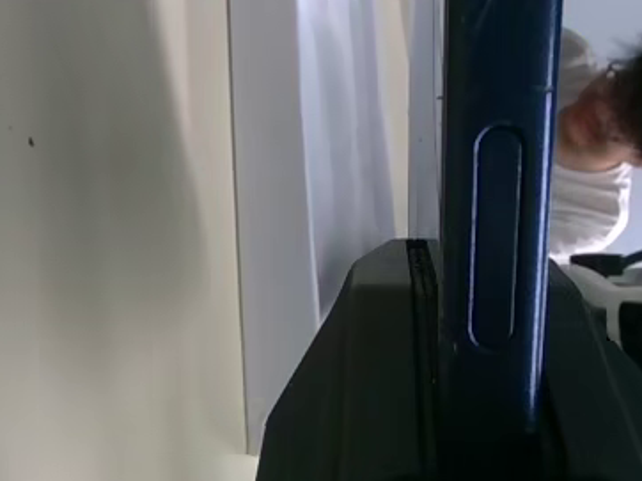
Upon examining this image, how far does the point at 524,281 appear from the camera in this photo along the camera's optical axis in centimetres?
6.1

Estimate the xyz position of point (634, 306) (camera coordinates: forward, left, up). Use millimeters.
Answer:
(222, -102, -22)

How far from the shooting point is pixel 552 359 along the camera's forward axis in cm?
6.9

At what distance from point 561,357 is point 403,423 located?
1.9 centimetres

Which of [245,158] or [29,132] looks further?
[245,158]

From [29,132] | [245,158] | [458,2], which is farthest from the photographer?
[245,158]

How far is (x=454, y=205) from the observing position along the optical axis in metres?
0.06

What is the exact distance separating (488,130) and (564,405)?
1.04 inches

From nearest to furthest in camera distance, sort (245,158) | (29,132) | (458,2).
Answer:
(458,2) → (29,132) → (245,158)

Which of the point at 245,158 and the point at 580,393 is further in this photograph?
the point at 245,158

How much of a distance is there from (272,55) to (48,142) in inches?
3.56

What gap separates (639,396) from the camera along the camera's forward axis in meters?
0.07

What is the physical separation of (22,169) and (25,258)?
1.5 centimetres

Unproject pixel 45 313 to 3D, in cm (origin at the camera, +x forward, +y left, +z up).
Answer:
(12.8, 4.8, -1.3)

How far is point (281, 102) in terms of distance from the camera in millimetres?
202

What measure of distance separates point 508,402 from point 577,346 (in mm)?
14

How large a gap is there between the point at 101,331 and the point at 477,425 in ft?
0.32

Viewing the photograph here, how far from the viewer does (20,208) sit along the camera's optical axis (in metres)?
0.12

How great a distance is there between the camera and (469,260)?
0.198 feet

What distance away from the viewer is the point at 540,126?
5.9 centimetres

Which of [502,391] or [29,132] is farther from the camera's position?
[29,132]

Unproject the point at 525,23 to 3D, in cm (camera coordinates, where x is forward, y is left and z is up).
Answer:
(5.9, -1.8, 1.9)

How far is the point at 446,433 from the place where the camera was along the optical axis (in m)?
0.06
